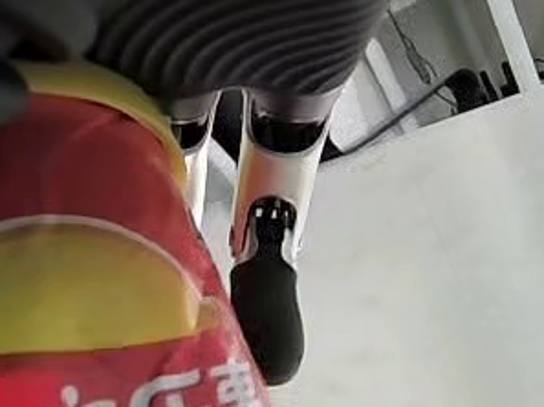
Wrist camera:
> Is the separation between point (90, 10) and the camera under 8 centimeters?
Yes
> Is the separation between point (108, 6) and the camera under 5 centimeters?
No
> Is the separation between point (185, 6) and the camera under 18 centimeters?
Yes
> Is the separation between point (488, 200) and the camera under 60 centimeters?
Yes
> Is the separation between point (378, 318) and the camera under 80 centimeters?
Yes
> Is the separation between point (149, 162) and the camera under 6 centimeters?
No
